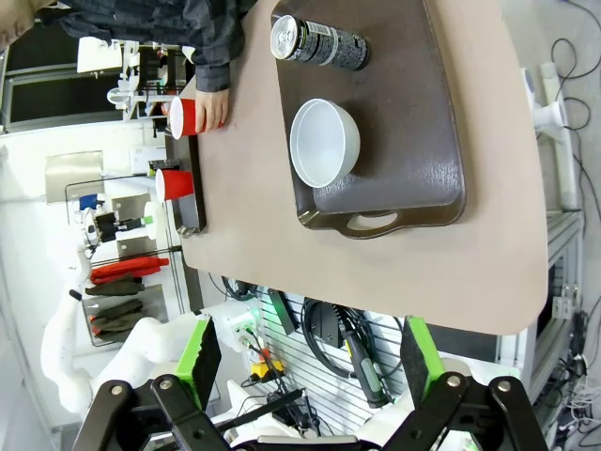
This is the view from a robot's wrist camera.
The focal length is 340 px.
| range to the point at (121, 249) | 403.6 cm |
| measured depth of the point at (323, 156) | 47.2 cm |
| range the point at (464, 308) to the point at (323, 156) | 27.5 cm |
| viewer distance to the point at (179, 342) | 99.3 cm |
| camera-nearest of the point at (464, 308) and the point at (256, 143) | The point at (464, 308) |
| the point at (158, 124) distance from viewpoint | 425.0 cm |
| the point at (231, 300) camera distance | 117.5 cm |
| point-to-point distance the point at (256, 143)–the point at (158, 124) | 425.3 cm |
